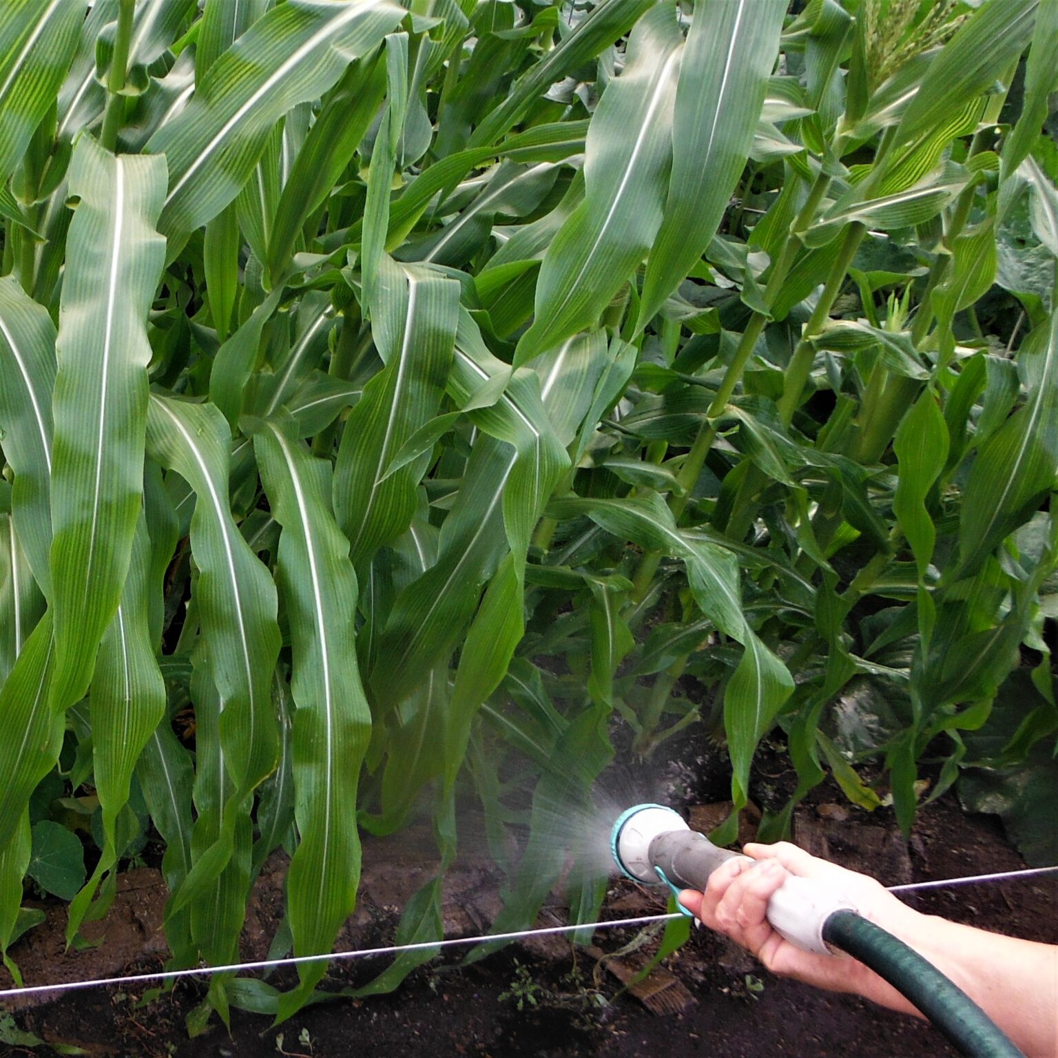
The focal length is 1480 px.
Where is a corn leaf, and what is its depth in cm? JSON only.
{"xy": [102, 400], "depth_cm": 112.3}
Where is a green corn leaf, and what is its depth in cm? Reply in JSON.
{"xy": [317, 694], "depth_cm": 124.3}
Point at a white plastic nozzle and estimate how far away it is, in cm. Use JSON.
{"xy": [641, 838], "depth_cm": 117.0}
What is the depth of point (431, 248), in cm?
147.0
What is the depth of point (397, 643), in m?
1.35
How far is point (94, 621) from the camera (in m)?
1.12
